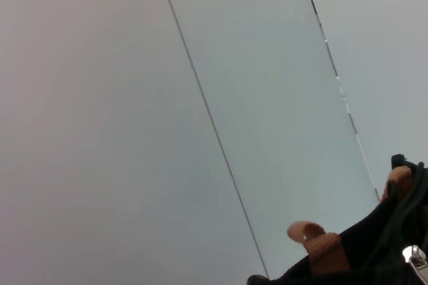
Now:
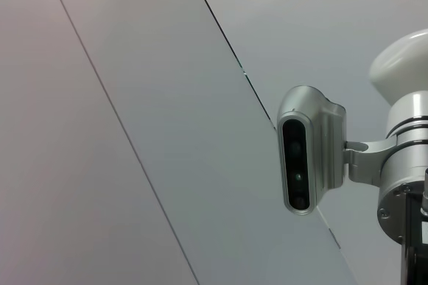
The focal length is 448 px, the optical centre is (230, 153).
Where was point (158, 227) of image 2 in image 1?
[184, 78]
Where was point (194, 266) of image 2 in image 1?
[215, 122]
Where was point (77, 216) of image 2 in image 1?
[107, 51]
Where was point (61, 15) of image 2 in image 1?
out of view
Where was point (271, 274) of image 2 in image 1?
[287, 144]
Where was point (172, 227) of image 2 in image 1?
[197, 81]
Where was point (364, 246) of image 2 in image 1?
[381, 134]
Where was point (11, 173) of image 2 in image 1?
out of view
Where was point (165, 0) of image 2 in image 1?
out of view
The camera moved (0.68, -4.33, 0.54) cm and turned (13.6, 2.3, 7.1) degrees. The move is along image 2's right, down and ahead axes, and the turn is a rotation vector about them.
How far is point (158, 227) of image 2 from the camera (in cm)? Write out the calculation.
Same point in image 1: (184, 78)
Lens distortion: small
Without the rotation = (184, 78) rotated by (-13.6, -2.3, -7.1) degrees = (164, 192)
Parallax in y = 192 − 227 = -35 px
Pixels from centre = 192 − 153 = 39 px
Depth = (focal length × move down − pixels from centre × move ahead) / parallax = (448 × (-4.33) − 39 × 0.54) / (-35) = (-1939.84 − 21.06) / (-35) = -1960.9 / (-35) = 56.0 cm
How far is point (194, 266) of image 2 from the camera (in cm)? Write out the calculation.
Same point in image 1: (215, 122)
Lens distortion: small
Without the rotation = (215, 122) rotated by (-13.6, -2.3, -7.1) degrees = (200, 232)
Parallax in y = 232 − 266 = -34 px
Pixels from centre = 232 − 153 = 79 px
Depth = (focal length × move down − pixels from centre × move ahead) / parallax = (448 × (-4.33) − 79 × 0.54) / (-34) = (-1939.84 − 42.66) / (-34) = -1982.5 / (-34) = 58.3 cm
